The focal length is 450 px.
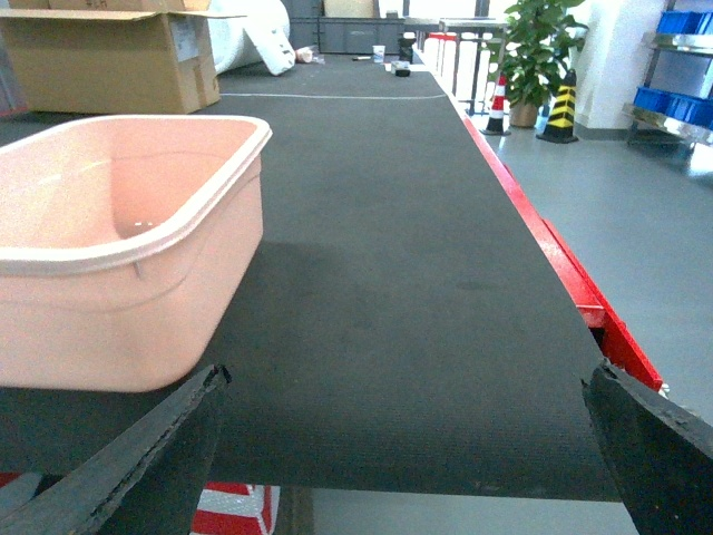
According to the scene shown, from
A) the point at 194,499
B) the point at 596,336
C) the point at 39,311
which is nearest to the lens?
the point at 194,499

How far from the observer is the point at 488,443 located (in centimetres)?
33.0

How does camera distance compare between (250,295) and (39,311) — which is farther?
(250,295)

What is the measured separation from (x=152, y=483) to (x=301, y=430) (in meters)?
0.275

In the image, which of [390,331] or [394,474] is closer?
[394,474]

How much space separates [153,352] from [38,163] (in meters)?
0.272

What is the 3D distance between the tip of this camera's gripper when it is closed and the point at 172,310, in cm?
25.1

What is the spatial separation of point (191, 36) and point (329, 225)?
925 mm

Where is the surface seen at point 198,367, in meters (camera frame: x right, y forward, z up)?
(-0.139, 0.375, -0.076)

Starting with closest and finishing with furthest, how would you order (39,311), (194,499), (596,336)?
(194,499) < (39,311) < (596,336)

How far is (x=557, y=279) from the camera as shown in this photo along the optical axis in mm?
500

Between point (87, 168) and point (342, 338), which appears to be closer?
point (342, 338)

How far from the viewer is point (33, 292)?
0.875 feet

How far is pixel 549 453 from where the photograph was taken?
325mm

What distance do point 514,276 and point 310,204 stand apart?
13.24 inches

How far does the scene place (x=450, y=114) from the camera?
1.266 m

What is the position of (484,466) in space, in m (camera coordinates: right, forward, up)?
(0.088, 0.325, -0.139)

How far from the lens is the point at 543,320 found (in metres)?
0.433

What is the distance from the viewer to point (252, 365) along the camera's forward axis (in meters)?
0.378

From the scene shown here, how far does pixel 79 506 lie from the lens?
0.209 feet

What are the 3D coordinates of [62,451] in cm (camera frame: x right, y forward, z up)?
(-22.1, 32.5, -12.8)

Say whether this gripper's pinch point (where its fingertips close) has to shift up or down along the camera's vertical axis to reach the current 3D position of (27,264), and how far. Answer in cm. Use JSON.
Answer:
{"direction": "up", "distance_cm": 3.0}

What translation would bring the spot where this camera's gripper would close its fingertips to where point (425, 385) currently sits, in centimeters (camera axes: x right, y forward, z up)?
(4.1, 26.2, -6.5)

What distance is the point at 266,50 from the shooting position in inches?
74.02

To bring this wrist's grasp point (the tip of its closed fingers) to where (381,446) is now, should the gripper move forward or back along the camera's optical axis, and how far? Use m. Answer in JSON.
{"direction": "forward", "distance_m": 0.230}

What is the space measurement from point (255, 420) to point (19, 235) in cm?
29.4

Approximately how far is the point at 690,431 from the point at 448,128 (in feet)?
3.665
